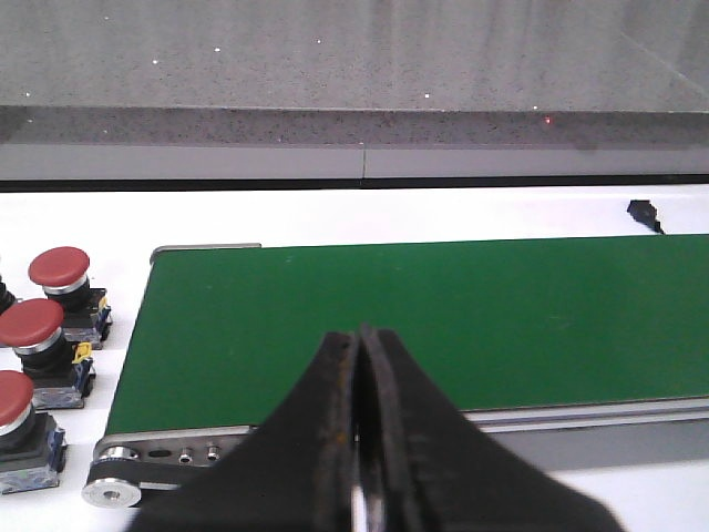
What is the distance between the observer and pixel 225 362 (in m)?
0.323

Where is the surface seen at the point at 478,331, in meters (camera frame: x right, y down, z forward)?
(0.079, 0.058, 0.352)

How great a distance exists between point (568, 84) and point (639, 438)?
39.0 centimetres

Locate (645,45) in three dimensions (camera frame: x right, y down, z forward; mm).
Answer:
(383, -258, 724)

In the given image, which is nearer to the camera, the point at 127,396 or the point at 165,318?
the point at 127,396

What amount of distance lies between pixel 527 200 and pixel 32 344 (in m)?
0.478

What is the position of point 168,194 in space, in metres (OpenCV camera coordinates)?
(-0.196, -0.049, 0.572)

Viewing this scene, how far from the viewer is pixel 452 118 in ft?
1.806

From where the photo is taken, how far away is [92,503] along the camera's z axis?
0.274 meters

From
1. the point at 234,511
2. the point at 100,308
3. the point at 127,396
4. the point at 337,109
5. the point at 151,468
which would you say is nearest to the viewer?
the point at 234,511

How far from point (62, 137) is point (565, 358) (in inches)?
19.22

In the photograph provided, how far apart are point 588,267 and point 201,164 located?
15.11 inches

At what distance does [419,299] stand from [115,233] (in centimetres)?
31.1

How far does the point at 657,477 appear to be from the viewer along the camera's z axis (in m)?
0.349

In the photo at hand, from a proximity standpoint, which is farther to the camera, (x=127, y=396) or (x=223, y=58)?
(x=223, y=58)

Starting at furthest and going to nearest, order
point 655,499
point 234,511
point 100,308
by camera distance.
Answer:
1. point 100,308
2. point 655,499
3. point 234,511

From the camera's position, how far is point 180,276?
0.378m

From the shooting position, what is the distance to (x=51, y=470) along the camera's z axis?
322 millimetres

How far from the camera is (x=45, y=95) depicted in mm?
519

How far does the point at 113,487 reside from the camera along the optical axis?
26.8cm

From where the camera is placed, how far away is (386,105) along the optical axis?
543mm

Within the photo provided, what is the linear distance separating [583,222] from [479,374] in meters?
0.309

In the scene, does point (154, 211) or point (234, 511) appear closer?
point (234, 511)
